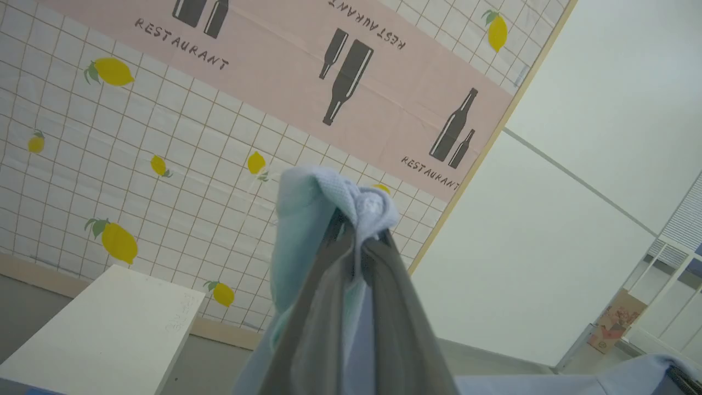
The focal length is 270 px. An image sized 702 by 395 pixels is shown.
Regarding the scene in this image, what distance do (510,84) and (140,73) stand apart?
0.783 metres

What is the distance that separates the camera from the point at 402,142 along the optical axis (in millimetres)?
617

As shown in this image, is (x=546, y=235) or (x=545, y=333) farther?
(x=545, y=333)

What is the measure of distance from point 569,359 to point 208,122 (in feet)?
5.969

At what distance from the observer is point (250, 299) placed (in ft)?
2.238

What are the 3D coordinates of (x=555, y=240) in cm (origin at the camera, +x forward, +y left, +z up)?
(100.5, -78.7, -20.0)

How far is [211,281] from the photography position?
65.0 centimetres

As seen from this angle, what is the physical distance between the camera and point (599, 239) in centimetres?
104.9

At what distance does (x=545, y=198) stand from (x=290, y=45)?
0.962 meters

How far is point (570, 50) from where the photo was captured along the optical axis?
2.560 feet

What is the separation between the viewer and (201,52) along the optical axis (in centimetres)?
49.4

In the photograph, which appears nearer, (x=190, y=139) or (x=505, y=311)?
(x=190, y=139)

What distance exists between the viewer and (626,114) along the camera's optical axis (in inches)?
34.89

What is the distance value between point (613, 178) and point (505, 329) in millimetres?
739

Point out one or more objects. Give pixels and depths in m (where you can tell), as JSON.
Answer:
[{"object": "lemon-patterned tiled wall", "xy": [165, 165], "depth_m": 0.549}, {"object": "garment", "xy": [299, 219]}]

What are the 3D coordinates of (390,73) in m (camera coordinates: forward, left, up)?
(0.565, -0.086, 0.244)

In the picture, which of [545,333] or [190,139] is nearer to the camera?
[190,139]

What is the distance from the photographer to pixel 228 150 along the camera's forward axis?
0.560m
